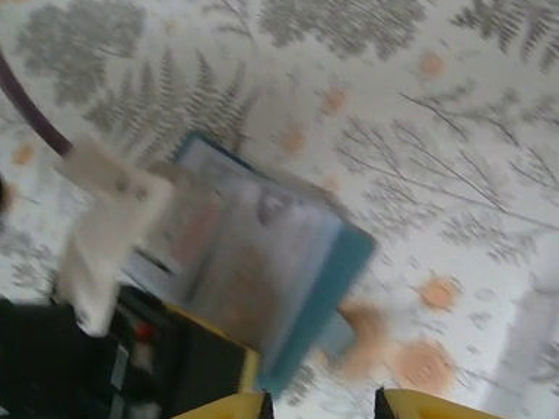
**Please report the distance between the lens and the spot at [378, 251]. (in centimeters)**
Maybe 31 cm.

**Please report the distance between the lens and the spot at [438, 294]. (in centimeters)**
Maybe 29 cm.

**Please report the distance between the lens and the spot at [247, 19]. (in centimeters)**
Maybe 41 cm.

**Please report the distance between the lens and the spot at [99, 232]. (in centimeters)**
Maybe 24 cm.

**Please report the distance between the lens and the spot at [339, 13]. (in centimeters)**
Maybe 37 cm.

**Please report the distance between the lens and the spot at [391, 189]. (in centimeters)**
Maybe 32 cm.

